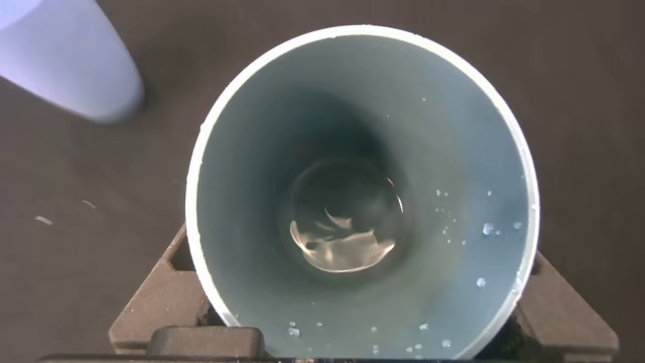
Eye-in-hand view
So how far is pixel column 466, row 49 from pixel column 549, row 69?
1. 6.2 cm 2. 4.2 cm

1

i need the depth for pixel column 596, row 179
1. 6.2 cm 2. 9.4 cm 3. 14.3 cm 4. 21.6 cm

4

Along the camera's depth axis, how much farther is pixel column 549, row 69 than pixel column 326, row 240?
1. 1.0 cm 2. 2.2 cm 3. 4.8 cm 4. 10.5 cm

3

